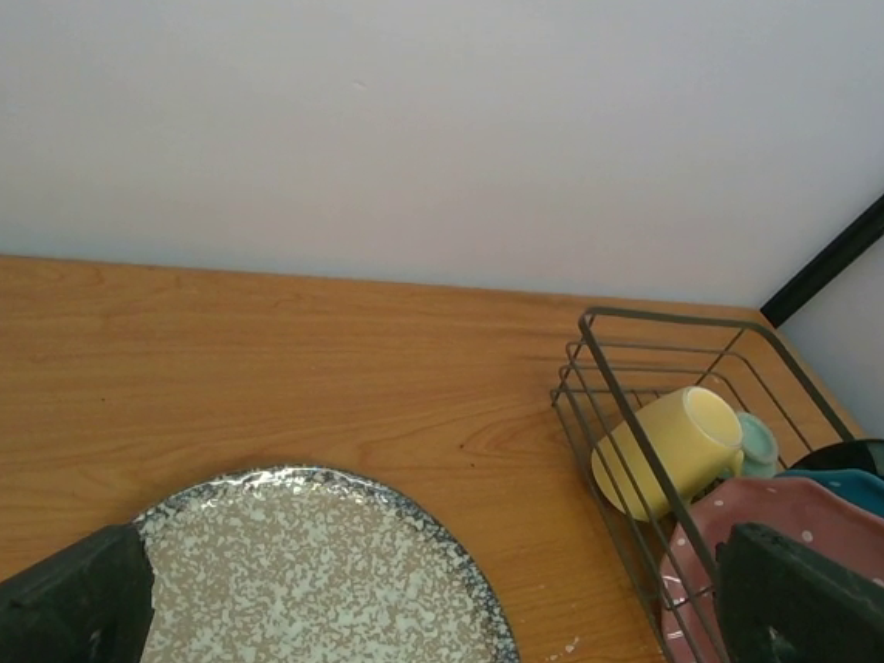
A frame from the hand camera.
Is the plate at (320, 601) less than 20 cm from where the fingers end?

Nope

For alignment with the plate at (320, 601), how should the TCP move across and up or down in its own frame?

6.7 cm left, then 23.3 cm down

